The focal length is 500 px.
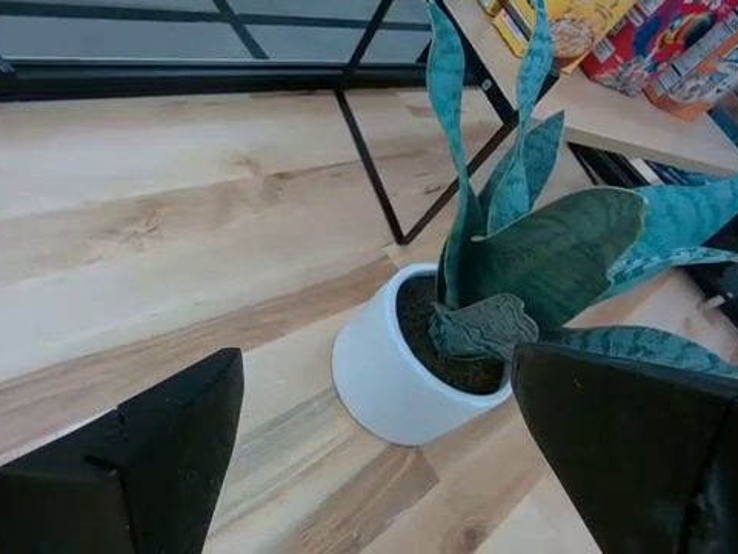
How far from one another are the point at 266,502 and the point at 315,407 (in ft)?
0.207

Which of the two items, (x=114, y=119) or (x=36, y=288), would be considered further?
(x=114, y=119)

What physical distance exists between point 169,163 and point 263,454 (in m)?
0.211

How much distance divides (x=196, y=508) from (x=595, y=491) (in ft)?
0.211

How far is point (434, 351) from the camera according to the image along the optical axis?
28.7 cm

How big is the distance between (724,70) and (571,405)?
529mm

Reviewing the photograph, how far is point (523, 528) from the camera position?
1.088ft

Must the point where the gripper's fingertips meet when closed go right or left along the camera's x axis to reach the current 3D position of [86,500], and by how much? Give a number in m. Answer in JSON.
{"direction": "left", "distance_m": 0.032}

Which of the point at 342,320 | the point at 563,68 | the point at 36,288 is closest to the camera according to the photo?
the point at 36,288

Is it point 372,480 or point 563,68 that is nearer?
point 372,480

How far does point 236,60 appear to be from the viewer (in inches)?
16.78

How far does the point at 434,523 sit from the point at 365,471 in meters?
0.053

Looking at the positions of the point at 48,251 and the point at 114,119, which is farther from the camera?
the point at 114,119

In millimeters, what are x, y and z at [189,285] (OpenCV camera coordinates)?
(-112, 5, 302)

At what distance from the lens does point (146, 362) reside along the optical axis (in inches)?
10.37

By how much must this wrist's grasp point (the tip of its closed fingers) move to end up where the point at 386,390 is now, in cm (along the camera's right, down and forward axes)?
(0.8, 4.4, 17.2)

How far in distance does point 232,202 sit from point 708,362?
29.0 cm

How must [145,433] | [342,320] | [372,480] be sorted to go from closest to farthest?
1. [145,433]
2. [372,480]
3. [342,320]

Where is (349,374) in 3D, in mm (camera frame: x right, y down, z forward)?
(-12, 59, 303)

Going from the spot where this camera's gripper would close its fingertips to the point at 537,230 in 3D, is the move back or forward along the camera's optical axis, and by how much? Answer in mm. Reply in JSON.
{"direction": "forward", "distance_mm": 58}

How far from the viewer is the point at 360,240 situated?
400mm

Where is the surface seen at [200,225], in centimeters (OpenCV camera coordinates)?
(-11.5, -3.5, 33.0)

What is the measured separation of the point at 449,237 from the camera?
0.736ft

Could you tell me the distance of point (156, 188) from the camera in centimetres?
32.8

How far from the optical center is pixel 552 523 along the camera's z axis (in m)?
0.346

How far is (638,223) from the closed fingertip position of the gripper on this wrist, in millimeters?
72

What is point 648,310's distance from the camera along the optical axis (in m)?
0.561
